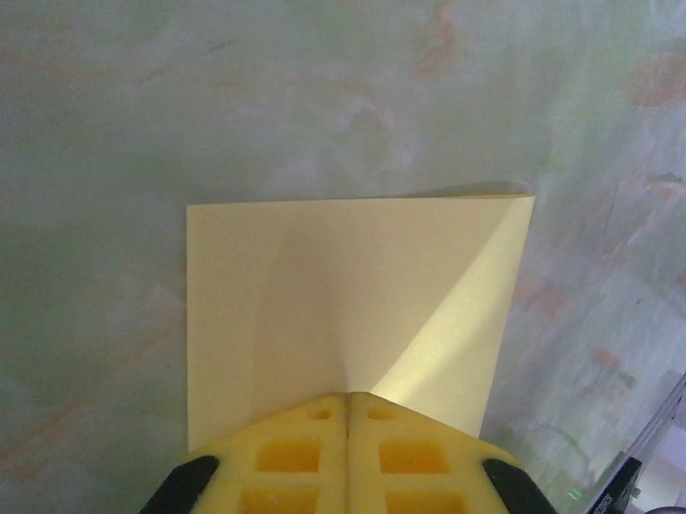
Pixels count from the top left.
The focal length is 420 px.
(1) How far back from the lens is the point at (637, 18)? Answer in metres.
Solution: 0.134
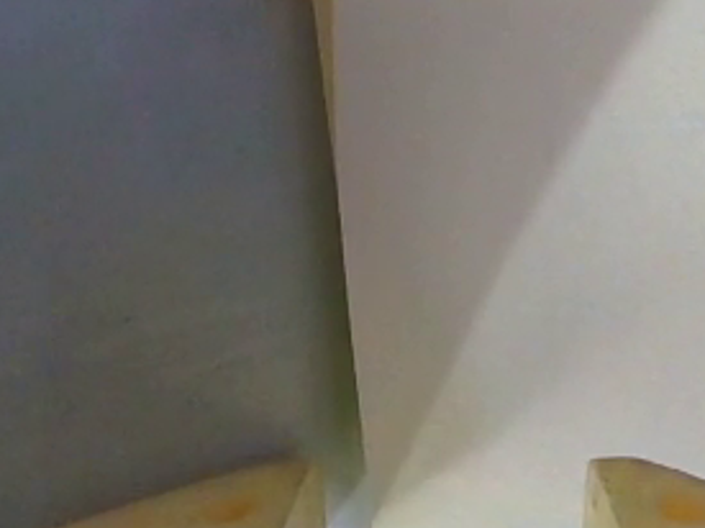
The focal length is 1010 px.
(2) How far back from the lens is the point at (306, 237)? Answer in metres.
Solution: 0.088
